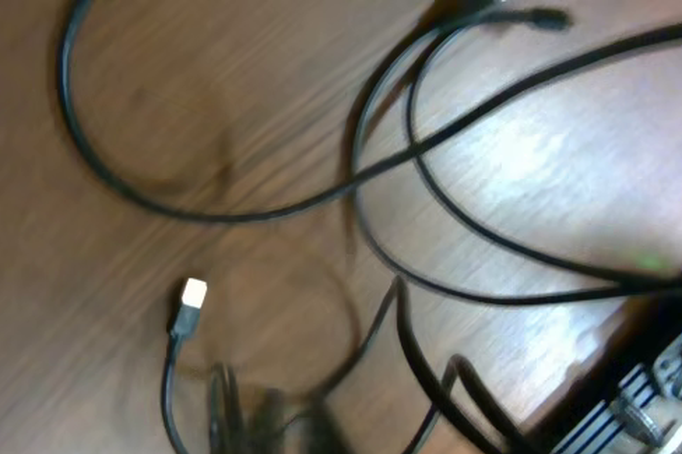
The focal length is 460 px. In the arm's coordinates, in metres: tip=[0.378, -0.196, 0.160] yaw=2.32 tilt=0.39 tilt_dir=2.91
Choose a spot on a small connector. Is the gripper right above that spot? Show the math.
Small connector: pixel (186, 316)
Where the gripper would land: (200, 242)
Error right in the image ≈ -0.010 m
Error up in the image ≈ -0.041 m
Image right, in the arm's axes = (cos(yaw), sin(yaw)) = (cos(2.32), sin(2.32)) = (-0.681, 0.732)
Image up, in the arm's axes = (-sin(yaw), cos(yaw)) = (-0.732, -0.681)
Move = error right × image right + error up × image up = -0.010 × (-0.681, 0.732) + (-0.041) × (-0.732, -0.681) = (0.037, 0.021) m
Target = tip + move = (0.378, -0.196) + (0.037, 0.021) = (0.415, -0.175) m
Distance to move = √(0.037² + 0.021²) = 0.043 m
Lined up (within 0.02 m)? 0.043 ≥ 0.02, so no
